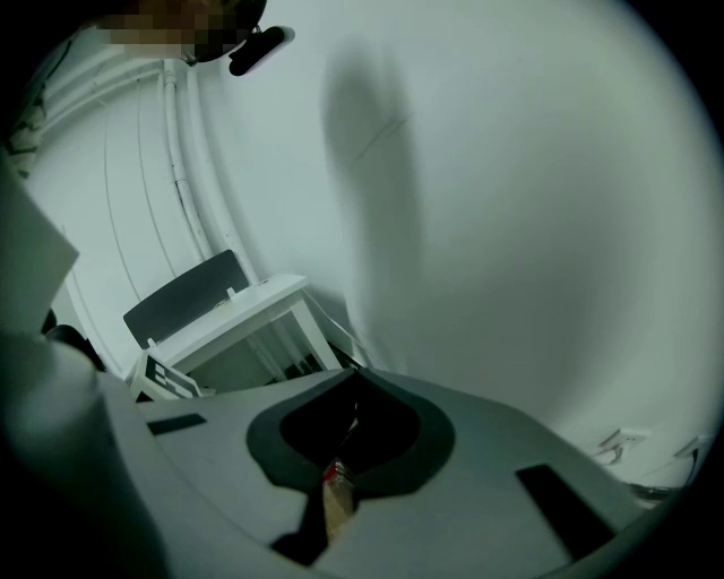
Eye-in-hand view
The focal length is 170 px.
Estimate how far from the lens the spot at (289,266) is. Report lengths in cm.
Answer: About 106.4 centimeters from the camera.
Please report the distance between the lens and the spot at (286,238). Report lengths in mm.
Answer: The spot at (286,238) sits about 839 millimeters away.
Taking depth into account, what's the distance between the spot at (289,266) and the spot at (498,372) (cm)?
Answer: 113.1 centimeters
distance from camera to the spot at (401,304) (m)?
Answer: It's roughly 0.435 meters from the lens.
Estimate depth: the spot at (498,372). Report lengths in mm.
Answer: Around 287 millimeters.
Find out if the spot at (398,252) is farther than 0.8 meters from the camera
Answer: nope
